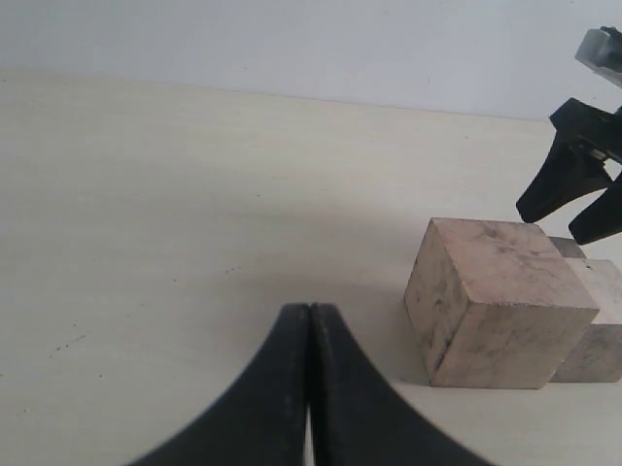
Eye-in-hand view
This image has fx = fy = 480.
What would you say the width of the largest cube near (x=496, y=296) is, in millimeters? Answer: 129mm
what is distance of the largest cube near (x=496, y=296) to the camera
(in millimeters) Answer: 267mm
